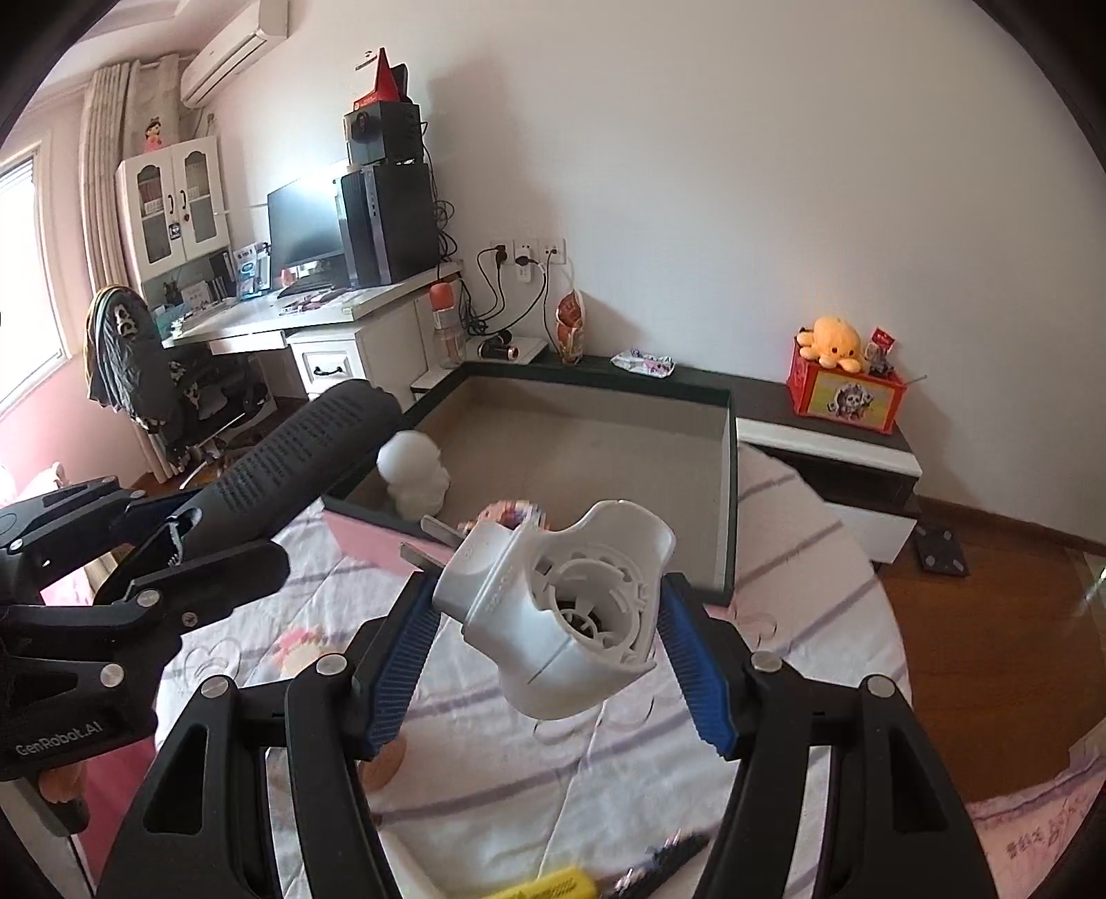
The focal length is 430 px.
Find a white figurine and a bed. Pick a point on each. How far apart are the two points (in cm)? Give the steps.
White figurine: pixel (413, 478), depth ~ 30.9 cm
Bed: pixel (623, 747), depth ~ 18.6 cm
Offset across the image ~ 19.7 cm
Depth offset = 30.9 - 18.6 = 12.3 cm
Total distance = sqrt(offset across the image**2 + depth offset**2) = sqrt(19.7**2 + 12.3**2) = 23.2 cm
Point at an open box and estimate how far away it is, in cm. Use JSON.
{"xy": [728, 485], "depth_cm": 29.2}
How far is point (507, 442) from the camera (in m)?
0.411
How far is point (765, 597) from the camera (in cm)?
25.1
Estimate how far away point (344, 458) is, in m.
0.124
